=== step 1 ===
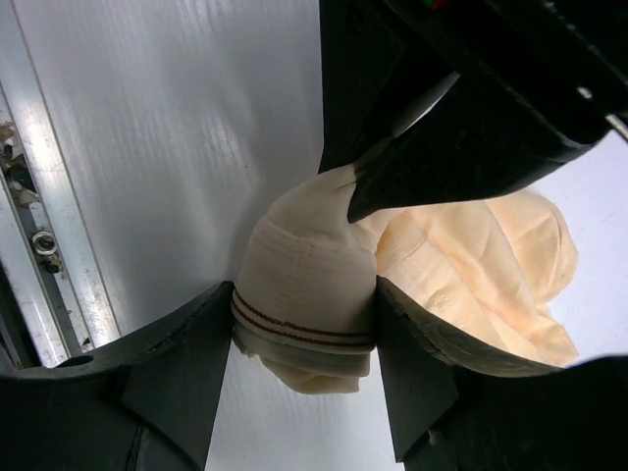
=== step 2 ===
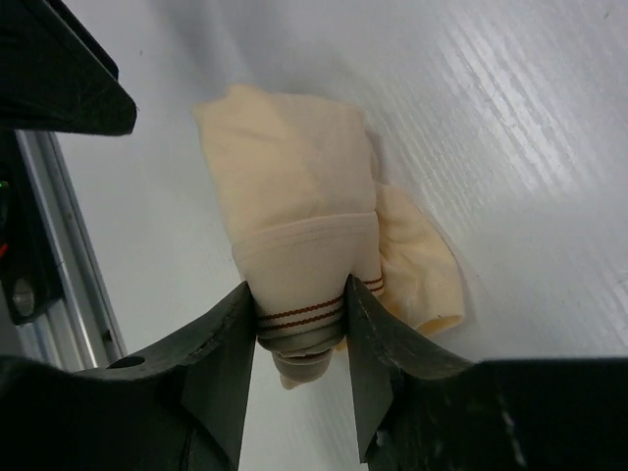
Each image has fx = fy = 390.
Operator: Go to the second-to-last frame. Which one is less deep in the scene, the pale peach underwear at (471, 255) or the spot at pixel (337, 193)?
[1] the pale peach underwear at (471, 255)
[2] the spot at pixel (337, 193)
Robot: 2
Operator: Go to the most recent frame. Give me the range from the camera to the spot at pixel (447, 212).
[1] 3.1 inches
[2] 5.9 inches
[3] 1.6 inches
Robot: 2
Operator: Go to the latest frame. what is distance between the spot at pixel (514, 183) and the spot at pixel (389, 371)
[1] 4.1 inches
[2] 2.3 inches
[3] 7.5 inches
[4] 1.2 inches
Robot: 1
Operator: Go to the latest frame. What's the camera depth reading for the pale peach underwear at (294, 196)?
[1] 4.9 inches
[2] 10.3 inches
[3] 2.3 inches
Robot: 1
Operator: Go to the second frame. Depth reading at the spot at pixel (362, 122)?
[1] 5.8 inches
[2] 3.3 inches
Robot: 1
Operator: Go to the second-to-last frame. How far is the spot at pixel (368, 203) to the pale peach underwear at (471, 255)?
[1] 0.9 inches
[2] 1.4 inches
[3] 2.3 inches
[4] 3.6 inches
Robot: 4
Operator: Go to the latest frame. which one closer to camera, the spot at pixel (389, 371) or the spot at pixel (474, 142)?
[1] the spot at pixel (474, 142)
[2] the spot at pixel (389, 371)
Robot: 2
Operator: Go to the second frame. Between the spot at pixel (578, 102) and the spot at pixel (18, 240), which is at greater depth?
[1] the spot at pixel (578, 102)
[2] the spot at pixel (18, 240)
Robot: 2
